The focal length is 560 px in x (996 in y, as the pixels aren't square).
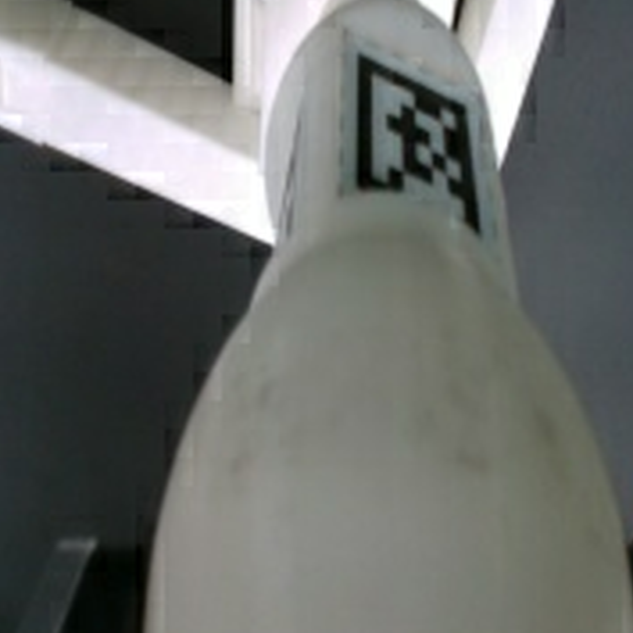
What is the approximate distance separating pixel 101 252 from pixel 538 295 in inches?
8.45

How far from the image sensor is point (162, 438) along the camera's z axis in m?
0.319

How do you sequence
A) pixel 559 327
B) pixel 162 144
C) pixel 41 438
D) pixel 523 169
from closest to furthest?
pixel 162 144 → pixel 523 169 → pixel 559 327 → pixel 41 438

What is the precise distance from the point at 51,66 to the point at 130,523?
18.1 centimetres

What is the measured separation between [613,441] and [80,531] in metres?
0.311

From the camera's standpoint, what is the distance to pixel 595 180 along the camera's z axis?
257 millimetres

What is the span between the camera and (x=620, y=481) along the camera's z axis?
12.88 inches

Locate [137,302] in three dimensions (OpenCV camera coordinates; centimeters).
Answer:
(-8.9, -0.4, 28.6)

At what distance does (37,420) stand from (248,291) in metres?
0.127

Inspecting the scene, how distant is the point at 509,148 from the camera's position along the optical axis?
9.90 inches

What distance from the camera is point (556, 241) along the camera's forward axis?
26.9 centimetres

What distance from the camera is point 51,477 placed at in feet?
1.086

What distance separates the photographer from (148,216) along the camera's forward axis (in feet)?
0.880

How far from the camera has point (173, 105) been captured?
0.221m

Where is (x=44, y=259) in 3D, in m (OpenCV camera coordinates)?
(-0.130, -0.016, 0.278)

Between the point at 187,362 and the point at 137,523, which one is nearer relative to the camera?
the point at 187,362

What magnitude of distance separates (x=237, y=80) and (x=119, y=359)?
0.117 metres

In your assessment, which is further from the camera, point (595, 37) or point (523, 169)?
point (523, 169)

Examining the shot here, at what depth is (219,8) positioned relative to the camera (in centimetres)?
23.2

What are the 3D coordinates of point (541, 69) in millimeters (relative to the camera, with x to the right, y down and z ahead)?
(97, -60, 238)

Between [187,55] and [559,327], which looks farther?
[559,327]

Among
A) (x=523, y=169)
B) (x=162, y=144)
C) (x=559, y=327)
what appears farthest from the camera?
(x=559, y=327)

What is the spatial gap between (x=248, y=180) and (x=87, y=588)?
0.147m
